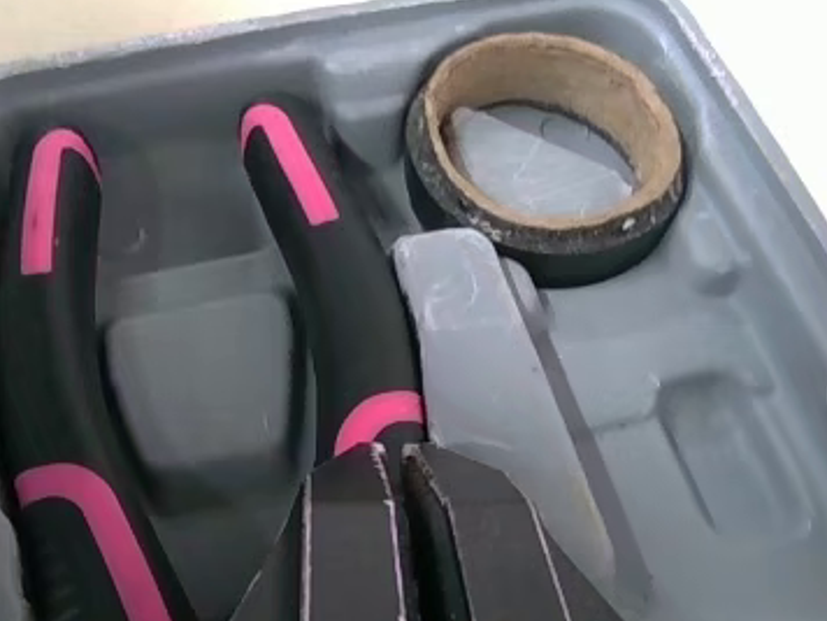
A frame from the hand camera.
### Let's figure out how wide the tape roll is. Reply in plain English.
It's about 39mm across.

